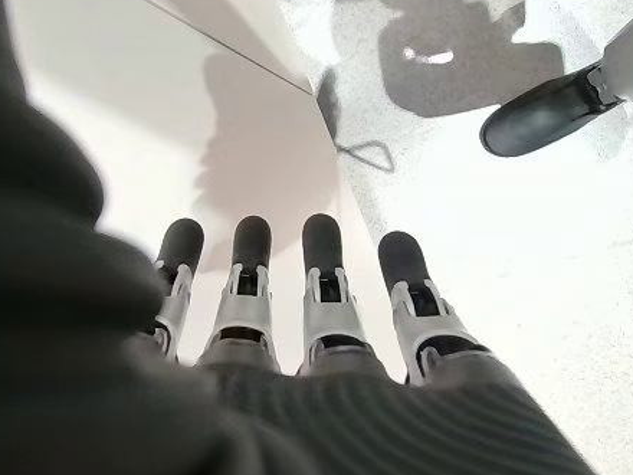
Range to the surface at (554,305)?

557 millimeters

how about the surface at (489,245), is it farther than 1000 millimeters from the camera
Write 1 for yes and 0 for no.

0

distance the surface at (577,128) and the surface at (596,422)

351 millimeters

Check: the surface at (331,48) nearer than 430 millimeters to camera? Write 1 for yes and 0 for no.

0

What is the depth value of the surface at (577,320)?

556 millimeters

